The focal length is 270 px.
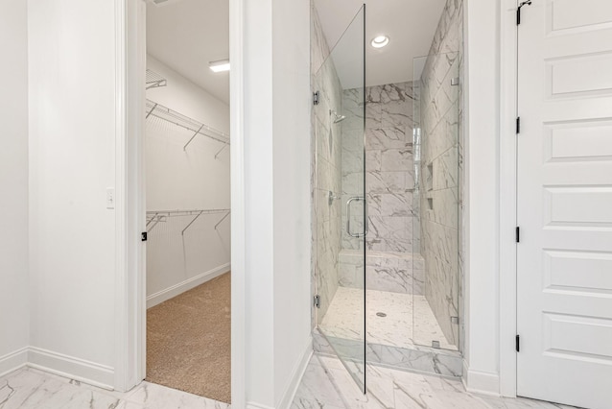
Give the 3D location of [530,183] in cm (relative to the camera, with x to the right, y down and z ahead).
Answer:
(126, -12, 152)

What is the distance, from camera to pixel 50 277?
1.77 meters

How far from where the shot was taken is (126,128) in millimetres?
1559

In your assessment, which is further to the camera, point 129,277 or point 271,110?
point 129,277

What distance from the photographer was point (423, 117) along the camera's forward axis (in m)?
2.58

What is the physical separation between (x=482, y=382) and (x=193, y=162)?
3597mm

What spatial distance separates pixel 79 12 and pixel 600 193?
10.4 feet

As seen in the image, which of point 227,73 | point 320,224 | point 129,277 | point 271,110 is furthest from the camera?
point 227,73

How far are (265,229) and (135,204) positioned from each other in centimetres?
86

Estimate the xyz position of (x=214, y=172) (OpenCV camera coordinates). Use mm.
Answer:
(-1369, -479, 4035)

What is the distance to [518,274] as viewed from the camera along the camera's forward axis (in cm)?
154

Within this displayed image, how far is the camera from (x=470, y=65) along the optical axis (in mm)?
1616

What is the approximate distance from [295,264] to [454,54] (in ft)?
5.92

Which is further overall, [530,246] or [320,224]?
[320,224]

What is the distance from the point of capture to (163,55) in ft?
9.55

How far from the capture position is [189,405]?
1468 millimetres

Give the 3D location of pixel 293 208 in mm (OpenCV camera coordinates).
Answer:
(-80, 26, 1647)

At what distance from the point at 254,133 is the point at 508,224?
59.5 inches

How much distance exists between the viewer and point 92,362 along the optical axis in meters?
1.64

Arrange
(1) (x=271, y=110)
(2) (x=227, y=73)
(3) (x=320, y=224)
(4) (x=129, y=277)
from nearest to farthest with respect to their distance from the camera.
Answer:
(1) (x=271, y=110)
(4) (x=129, y=277)
(3) (x=320, y=224)
(2) (x=227, y=73)

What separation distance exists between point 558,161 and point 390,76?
242 cm

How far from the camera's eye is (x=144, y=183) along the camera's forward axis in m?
1.69

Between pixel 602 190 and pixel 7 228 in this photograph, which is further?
pixel 7 228
